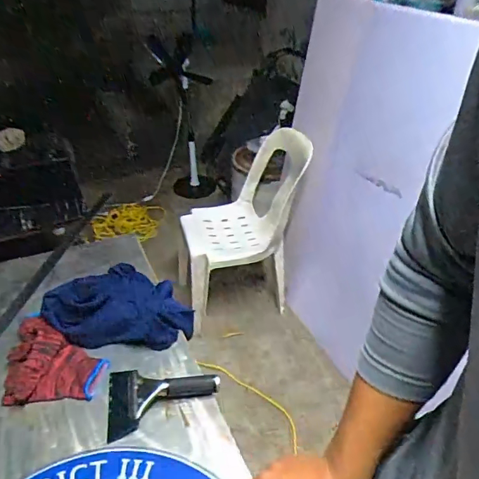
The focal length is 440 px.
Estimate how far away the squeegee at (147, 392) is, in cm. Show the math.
Endpoints: (109, 387), (217, 391)
True size ~ 17.5 cm
Apparent size = sqrt((217 - 109)**2 + (391 - 387)**2) = 108 px
Depth = focal length * true size / apparent size = 440 * 17.5 / 108 = 71.3 cm
